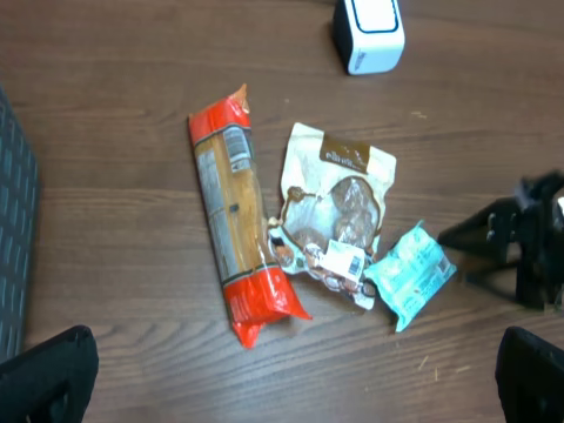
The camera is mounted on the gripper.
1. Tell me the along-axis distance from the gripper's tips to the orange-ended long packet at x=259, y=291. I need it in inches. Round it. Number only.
10
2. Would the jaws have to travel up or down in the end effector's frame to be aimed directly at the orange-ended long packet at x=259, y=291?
down
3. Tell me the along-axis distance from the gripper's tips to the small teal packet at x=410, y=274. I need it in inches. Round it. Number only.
12
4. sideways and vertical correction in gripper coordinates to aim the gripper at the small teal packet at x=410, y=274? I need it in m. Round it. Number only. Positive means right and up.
(0.14, -0.20)
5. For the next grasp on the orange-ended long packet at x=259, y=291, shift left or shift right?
left
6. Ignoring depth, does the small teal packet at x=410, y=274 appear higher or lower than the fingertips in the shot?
higher
